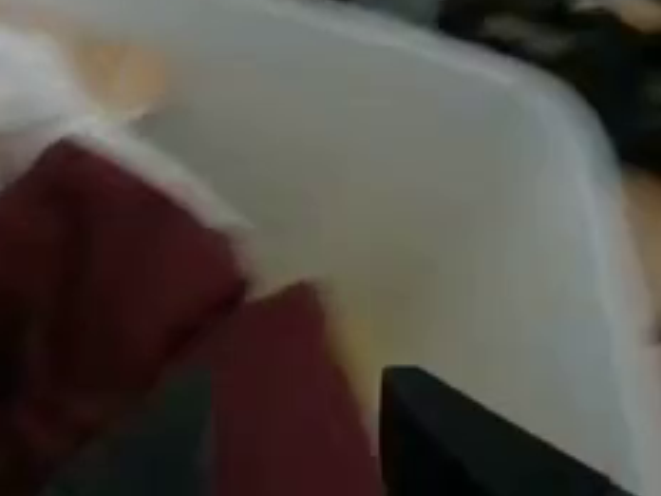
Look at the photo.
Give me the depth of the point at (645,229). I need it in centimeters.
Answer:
55.5 centimeters.
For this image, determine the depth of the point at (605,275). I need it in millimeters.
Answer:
205 millimeters.
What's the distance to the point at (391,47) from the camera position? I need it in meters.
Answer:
0.242 meters.
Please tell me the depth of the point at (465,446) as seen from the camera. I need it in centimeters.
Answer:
8.4 centimeters.
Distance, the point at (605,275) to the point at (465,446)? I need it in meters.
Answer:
0.130 meters.
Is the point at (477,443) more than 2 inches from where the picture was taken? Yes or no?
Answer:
Yes.
